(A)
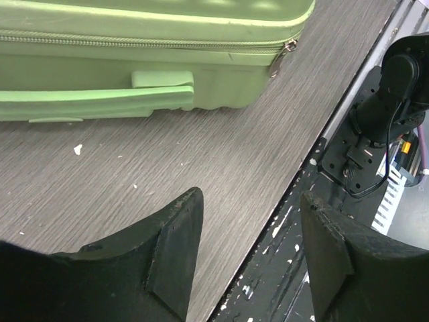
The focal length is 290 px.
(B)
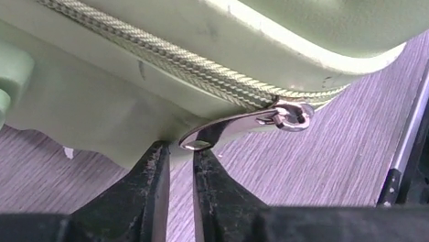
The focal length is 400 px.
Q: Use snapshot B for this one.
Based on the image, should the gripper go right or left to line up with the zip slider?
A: right
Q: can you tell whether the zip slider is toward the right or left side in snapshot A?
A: right
